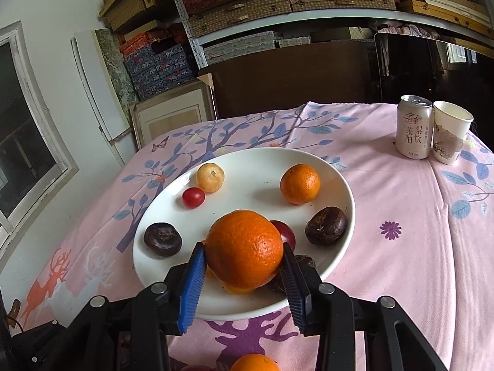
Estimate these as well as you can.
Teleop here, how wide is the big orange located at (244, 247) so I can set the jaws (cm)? About 4.2 centimeters, judging by the image.
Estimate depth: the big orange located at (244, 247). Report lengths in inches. Somewhere near 3.8 inches.
